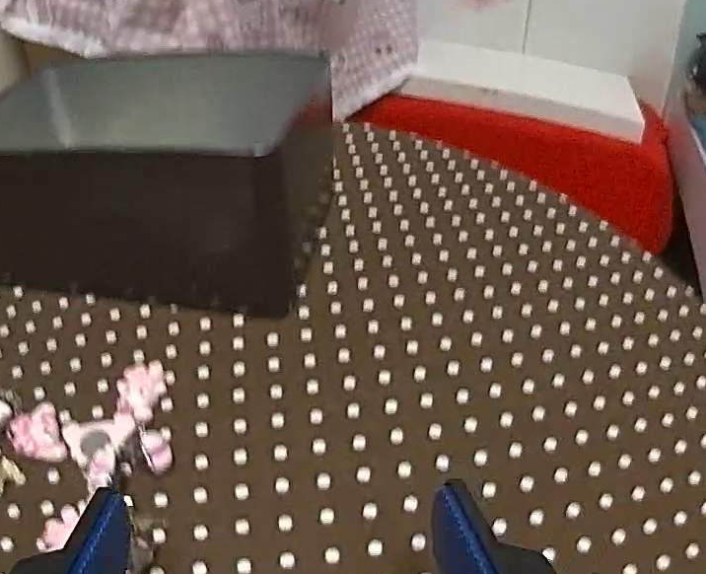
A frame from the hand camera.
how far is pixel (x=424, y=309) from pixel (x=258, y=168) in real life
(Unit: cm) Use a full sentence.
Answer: The distance of pixel (x=258, y=168) from pixel (x=424, y=309) is about 8.3 cm.
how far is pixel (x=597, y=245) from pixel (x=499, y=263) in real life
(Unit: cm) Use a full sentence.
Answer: The distance of pixel (x=499, y=263) from pixel (x=597, y=245) is about 5.4 cm.
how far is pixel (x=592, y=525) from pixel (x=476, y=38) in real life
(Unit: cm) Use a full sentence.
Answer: The distance of pixel (x=476, y=38) from pixel (x=592, y=525) is about 147.0 cm.
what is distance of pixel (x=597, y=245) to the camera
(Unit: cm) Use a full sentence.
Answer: The range from the camera to pixel (x=597, y=245) is 26.2 cm.
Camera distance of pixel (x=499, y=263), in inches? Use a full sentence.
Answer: Pixel (x=499, y=263) has a depth from the camera of 9.7 in.
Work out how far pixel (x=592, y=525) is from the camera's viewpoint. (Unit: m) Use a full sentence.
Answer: The depth of pixel (x=592, y=525) is 0.159 m.
